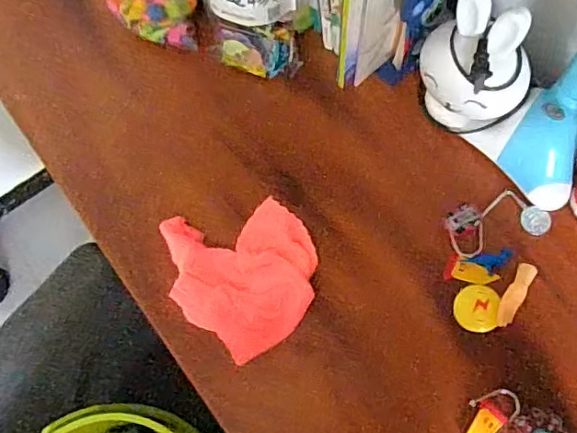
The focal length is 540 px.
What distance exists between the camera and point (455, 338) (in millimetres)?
571

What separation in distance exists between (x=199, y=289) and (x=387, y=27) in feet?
1.18

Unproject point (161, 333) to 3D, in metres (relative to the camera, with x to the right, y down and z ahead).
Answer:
(-0.134, 0.126, 0.608)

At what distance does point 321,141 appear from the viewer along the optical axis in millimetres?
671

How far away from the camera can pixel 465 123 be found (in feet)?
2.02

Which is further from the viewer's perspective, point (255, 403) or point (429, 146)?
point (429, 146)

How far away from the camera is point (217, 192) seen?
652 mm

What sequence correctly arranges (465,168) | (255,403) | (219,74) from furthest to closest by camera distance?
1. (219,74)
2. (465,168)
3. (255,403)

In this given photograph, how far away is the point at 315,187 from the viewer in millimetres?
639

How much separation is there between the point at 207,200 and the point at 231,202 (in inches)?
1.13

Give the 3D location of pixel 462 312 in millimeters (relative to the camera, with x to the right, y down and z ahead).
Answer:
(190, 103, 565)

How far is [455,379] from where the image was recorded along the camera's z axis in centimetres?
56.4

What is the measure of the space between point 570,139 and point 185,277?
44.3 centimetres

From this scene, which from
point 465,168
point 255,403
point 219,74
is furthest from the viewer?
point 219,74

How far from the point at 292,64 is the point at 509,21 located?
29.2cm

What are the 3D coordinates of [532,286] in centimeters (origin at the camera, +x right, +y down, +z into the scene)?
(26.8, 7.6, 56.3)

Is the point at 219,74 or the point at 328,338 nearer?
the point at 328,338

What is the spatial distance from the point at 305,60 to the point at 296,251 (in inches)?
10.26

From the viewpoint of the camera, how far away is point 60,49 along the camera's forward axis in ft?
2.53

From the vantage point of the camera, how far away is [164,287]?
0.60m

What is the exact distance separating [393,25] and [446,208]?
0.22m

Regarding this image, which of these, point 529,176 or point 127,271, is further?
point 127,271

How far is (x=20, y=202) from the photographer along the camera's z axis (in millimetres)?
1523
